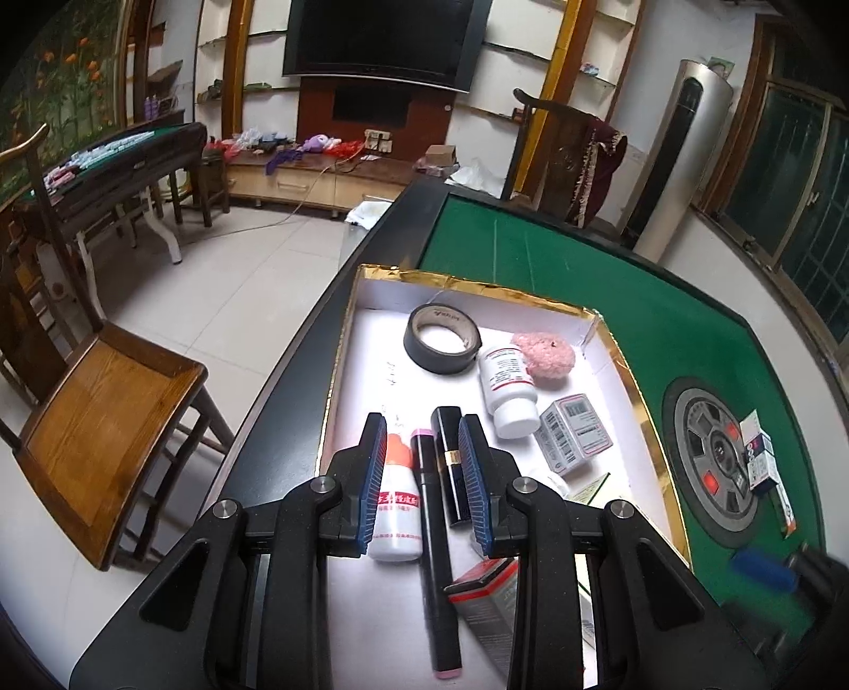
Question: How much jaw opening does the white bottle seen at (505, 379) require, in cm?
Answer: around 3.4 cm

Question: What is the direct line distance between the white bottle seen at (505, 379) and the tape roll seen at (429, 315), in cm?
Answer: around 8.5 cm

Question: Estimate the distance between the camera and the white bottle seen at (505, 379). Use cm.
Answer: around 20.7 cm

Question: distance from camera to the tape roll, in cm?
Answer: around 25.9 cm

